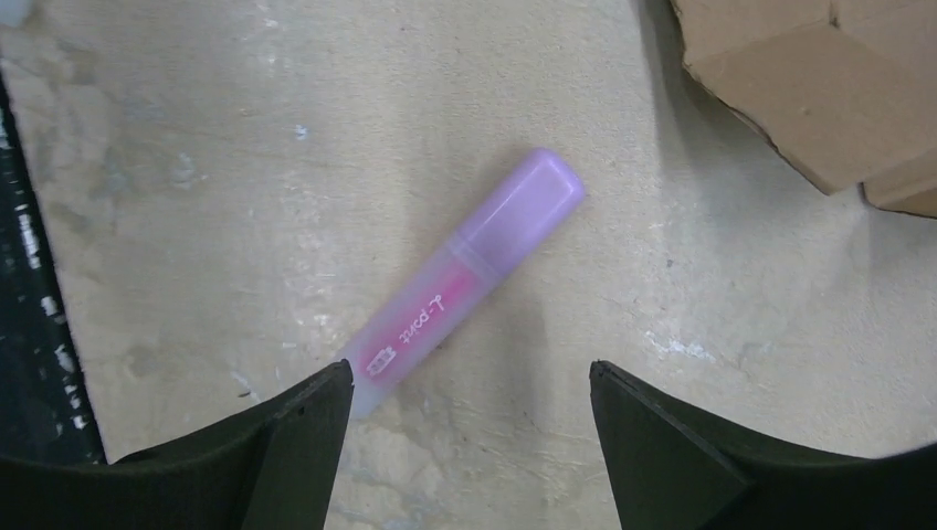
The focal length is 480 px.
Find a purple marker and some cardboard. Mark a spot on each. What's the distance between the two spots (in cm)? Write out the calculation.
Purple marker: at (538, 195), depth: about 15.3 cm
Cardboard: at (818, 66), depth: about 14.5 cm
Offset across the image: about 9.3 cm
Depth offset = 15.3 - 14.5 = 0.8 cm
Total distance = sqrt(offset across the image^2 + depth offset^2) = sqrt(9.3^2 + 0.8^2) = 9.3 cm
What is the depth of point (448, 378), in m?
0.18
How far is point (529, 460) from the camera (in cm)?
19.3
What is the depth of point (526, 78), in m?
0.16
